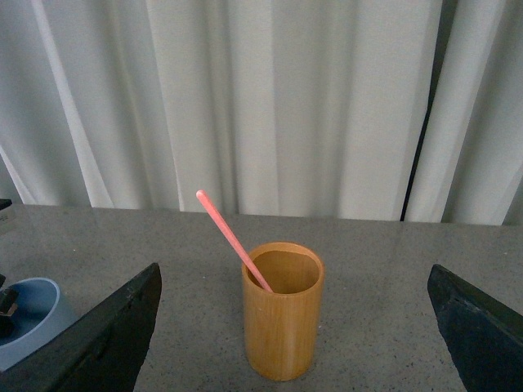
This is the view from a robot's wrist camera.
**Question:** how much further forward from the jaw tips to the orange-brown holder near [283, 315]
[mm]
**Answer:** 131

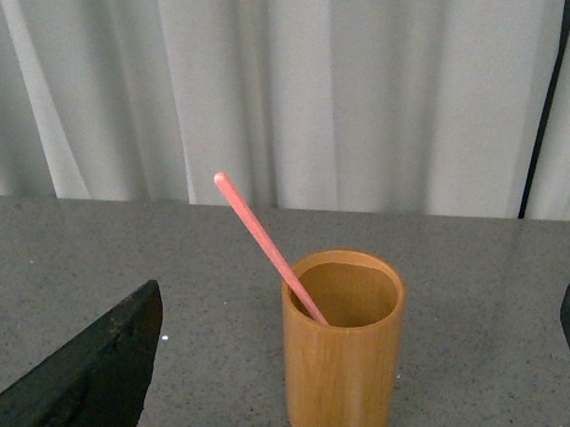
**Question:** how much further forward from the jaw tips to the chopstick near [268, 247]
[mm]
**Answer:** 171

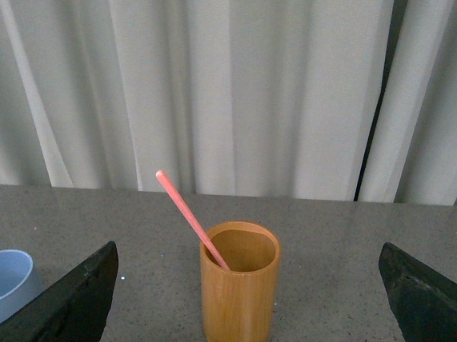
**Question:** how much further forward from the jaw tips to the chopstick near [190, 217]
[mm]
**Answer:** 172

